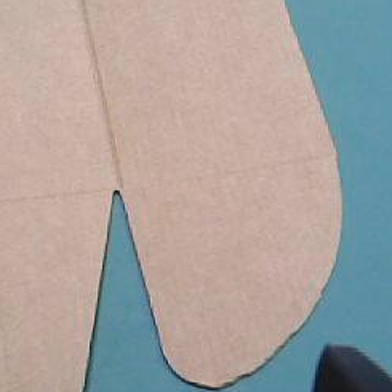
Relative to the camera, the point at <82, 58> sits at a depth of 14.8 inches.
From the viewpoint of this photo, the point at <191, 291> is 12.8 inches away.
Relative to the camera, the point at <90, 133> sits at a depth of 14.0 inches.
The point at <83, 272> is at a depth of 12.7 inches.
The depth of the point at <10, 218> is 12.9 inches.
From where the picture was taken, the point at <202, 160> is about 13.9 inches away.
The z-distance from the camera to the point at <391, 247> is 13.5 inches.
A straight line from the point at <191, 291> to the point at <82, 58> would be 5.0 inches long.
